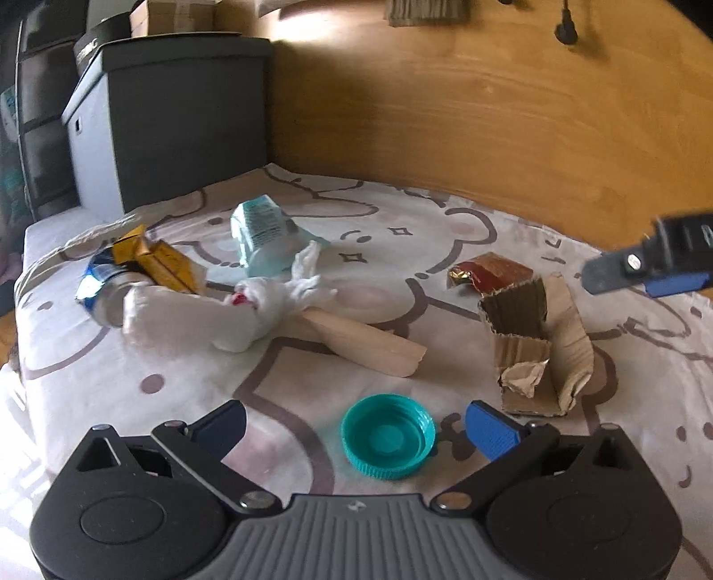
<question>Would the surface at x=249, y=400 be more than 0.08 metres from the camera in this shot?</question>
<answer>yes</answer>
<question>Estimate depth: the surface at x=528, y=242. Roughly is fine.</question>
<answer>0.40 metres</answer>
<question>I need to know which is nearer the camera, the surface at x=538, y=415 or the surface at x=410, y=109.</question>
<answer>the surface at x=538, y=415</answer>
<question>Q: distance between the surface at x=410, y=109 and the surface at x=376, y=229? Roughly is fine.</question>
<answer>0.24 metres</answer>
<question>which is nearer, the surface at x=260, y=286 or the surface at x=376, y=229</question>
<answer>the surface at x=260, y=286</answer>
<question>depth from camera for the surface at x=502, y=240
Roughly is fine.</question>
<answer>0.40 metres</answer>
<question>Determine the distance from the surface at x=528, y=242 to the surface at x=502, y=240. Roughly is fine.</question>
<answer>0.04 metres</answer>
